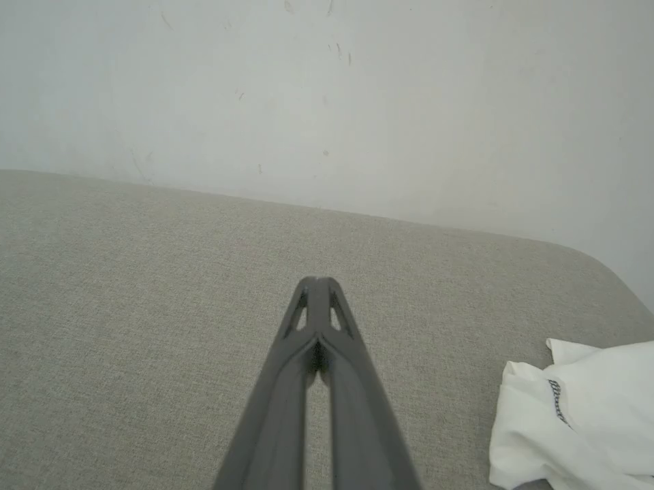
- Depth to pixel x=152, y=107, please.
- Approx. 60.1 centimetres
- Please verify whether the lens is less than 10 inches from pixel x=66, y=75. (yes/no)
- No
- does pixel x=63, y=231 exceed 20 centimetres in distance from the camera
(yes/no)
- Yes
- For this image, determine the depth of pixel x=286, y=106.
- Approx. 56.7 centimetres
